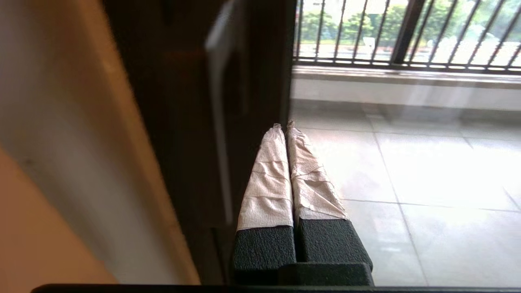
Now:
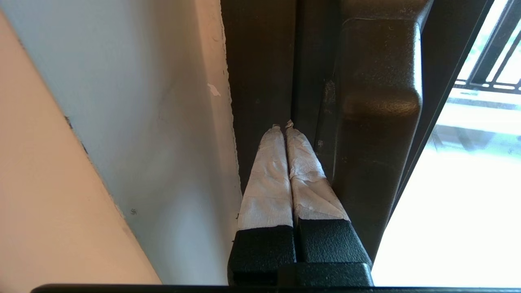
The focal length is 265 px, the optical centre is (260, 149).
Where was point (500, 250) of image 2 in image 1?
[458, 229]
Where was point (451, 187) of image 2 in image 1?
[418, 174]
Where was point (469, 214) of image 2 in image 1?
[433, 198]
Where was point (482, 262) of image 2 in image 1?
[443, 240]
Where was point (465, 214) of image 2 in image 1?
[430, 198]
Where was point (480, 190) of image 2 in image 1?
[443, 176]
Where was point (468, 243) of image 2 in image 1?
[432, 224]
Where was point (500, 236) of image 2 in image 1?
[458, 217]
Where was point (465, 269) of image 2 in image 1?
[428, 247]
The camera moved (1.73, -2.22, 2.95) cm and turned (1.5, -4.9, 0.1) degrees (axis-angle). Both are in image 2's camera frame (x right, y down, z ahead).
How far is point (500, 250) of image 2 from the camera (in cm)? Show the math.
Same point in image 1: (458, 229)
Lens distortion: small
Without the rotation = (458, 229) rotated by (-1.5, 4.9, -0.1) degrees = (498, 242)
Parallax in y = 242 - 250 = -8 px, too small to triangulate
Depth by eye ~ 109.3 cm
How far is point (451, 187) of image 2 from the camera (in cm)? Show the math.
Same point in image 1: (418, 174)
Lens distortion: small
Without the rotation = (418, 174) rotated by (-1.5, 4.9, -0.1) degrees = (451, 182)
Parallax in y = 182 - 187 = -5 px, too small to triangulate
Depth by eye ~ 132.9 cm
